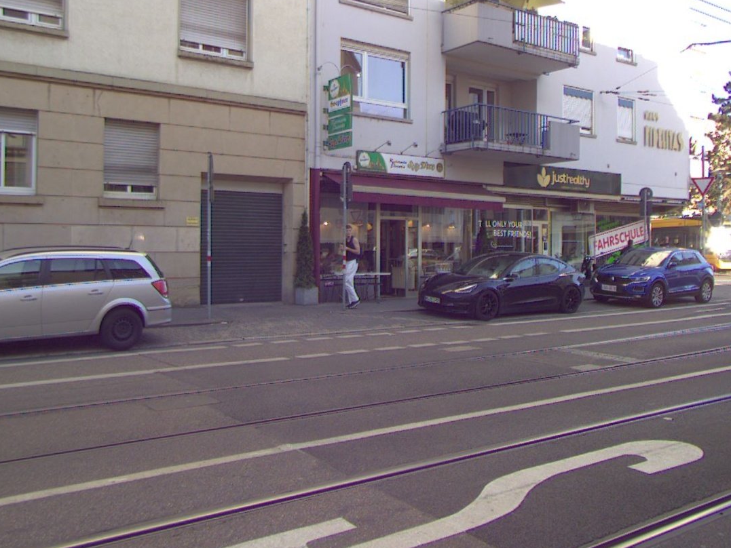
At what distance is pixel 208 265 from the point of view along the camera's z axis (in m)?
15.5

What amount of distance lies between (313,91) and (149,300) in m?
7.91

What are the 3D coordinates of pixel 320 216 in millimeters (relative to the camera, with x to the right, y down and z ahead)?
(-1197, -1458, 17521)

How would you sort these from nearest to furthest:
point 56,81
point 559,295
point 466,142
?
point 56,81 → point 559,295 → point 466,142

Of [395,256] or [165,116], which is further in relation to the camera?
[395,256]

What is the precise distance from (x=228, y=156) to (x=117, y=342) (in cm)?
627

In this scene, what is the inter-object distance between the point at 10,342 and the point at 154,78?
6.52m

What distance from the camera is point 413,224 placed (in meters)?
19.2

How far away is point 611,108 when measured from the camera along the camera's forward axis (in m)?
23.8

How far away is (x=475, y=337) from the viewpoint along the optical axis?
1072 cm

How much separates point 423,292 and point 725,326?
5.89 meters

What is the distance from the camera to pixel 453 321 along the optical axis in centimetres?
1365

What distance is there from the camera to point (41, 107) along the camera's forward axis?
1280cm

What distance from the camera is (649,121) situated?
990 inches

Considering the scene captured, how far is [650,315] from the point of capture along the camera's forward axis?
14.3 m

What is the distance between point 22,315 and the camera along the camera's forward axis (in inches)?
368

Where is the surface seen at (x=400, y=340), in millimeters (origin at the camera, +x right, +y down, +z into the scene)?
(539, 996, 10730)

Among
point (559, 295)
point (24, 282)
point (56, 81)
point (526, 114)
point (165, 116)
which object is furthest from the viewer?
point (526, 114)

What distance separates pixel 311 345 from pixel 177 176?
6.46 m

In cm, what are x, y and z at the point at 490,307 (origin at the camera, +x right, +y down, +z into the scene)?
(275, 69, 1500)

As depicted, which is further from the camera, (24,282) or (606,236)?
(606,236)

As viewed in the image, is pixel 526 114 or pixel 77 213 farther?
pixel 526 114

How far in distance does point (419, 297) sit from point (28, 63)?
31.0ft
